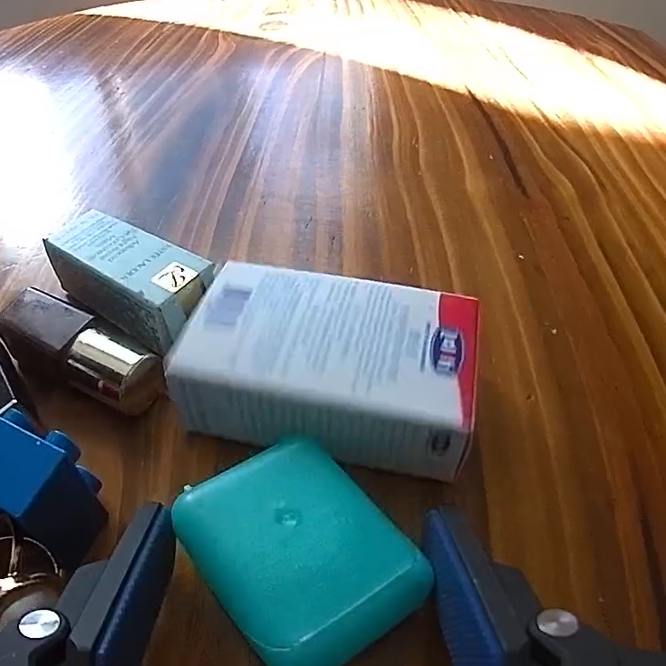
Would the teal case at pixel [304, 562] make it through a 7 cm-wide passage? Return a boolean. true
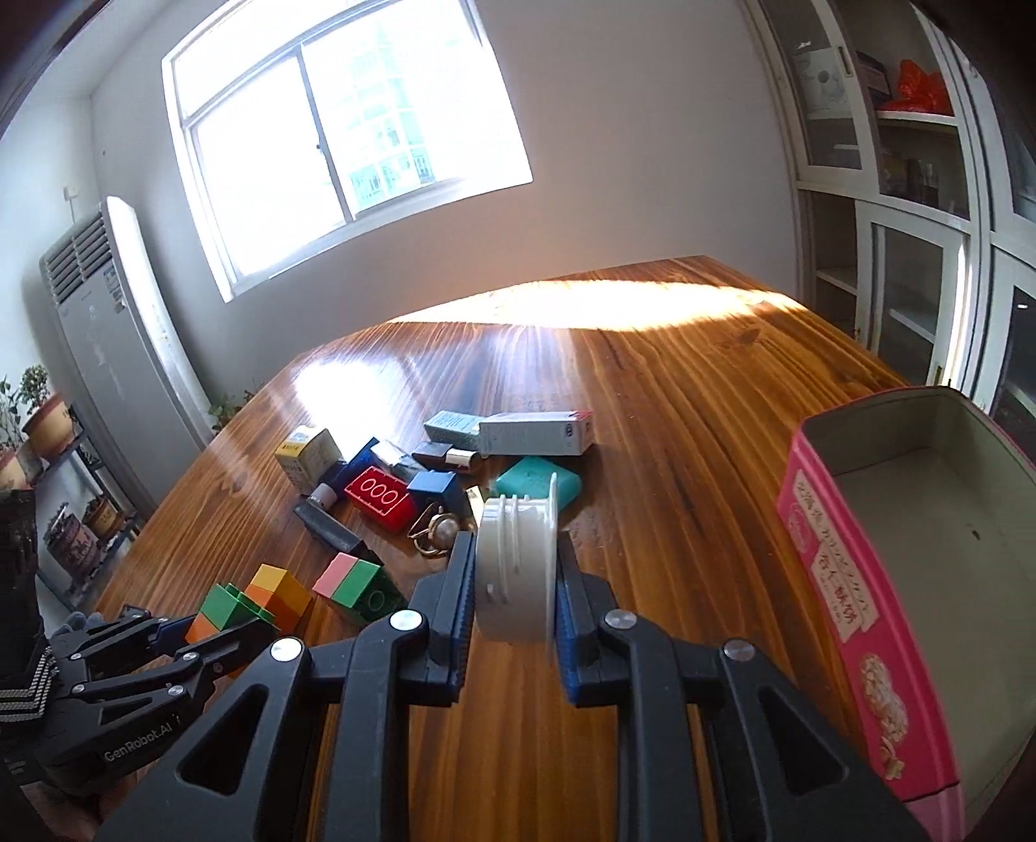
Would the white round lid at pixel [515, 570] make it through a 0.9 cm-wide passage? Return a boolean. false
